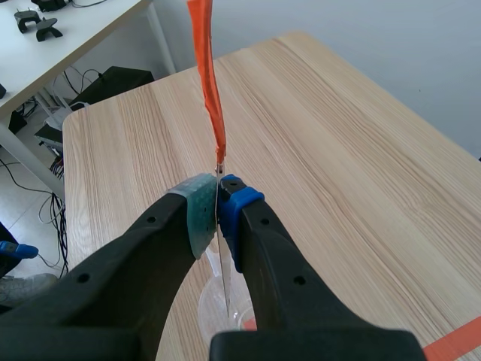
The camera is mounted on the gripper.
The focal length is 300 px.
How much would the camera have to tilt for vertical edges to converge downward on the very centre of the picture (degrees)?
About 38 degrees
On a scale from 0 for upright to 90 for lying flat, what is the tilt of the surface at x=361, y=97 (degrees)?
About 90 degrees
